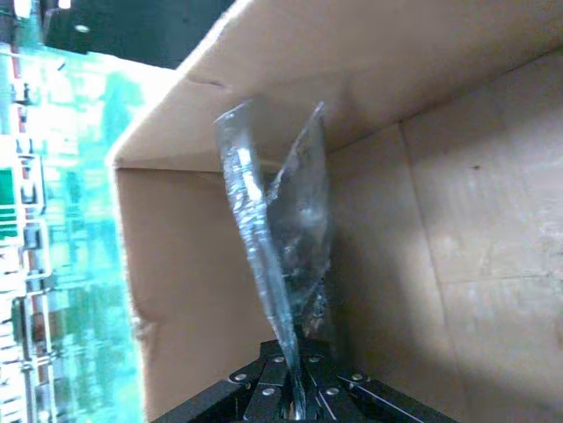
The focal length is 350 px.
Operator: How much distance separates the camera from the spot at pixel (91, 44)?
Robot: 390mm
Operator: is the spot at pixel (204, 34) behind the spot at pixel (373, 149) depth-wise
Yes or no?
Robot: yes
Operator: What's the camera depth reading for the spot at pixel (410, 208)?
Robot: 245mm
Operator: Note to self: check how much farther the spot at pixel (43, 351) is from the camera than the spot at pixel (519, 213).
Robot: 4686mm
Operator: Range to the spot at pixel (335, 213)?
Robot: 294mm
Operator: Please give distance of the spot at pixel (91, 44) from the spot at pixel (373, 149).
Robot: 344mm
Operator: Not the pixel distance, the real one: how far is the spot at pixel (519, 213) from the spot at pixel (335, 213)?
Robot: 133mm
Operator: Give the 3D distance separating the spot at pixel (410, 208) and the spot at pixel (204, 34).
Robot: 324mm
